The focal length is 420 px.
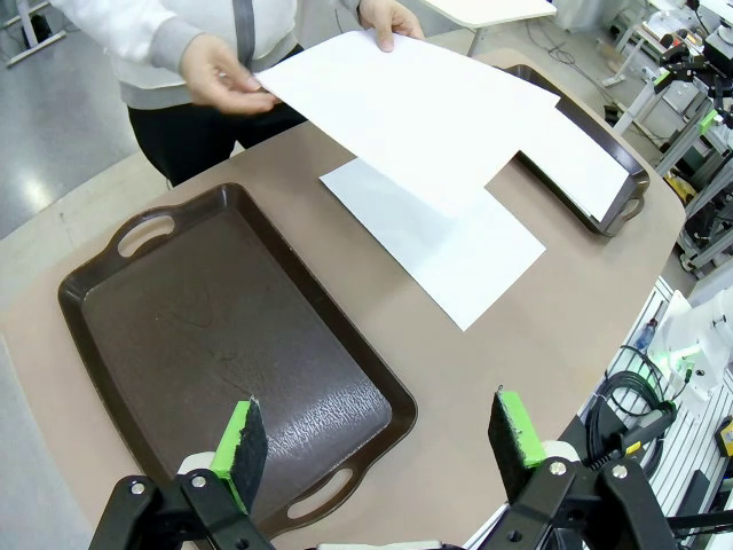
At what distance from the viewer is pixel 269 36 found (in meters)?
0.583

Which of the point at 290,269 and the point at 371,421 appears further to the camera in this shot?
the point at 290,269

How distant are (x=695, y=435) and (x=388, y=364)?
77.7 cm

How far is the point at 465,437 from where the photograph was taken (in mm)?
461

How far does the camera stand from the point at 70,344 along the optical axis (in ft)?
1.367

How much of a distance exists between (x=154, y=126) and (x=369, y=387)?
23.16 inches

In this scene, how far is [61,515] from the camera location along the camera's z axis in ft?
3.015

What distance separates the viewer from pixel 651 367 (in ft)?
2.354

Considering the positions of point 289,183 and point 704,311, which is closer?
point 289,183

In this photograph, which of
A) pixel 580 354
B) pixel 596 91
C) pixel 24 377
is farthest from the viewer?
pixel 596 91

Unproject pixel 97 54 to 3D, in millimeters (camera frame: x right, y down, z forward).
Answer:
(-1606, -1354, 1839)

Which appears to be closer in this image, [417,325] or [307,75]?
[307,75]

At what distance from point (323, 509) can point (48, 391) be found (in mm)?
357

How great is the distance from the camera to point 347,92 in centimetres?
43.7

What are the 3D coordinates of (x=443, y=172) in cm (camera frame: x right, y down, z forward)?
(7.4, -10.3, 38.0)

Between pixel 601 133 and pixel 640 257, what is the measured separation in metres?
0.288

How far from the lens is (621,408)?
666mm

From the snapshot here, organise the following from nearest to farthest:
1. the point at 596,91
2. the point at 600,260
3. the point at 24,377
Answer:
the point at 24,377 < the point at 600,260 < the point at 596,91

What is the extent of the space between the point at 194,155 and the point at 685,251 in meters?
2.410

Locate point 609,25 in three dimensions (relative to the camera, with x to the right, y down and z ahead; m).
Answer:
(2.588, -2.708, 3.252)

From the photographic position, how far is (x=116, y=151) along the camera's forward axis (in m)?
1.564

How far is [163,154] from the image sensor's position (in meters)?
0.715

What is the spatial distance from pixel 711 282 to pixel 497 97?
194.1cm
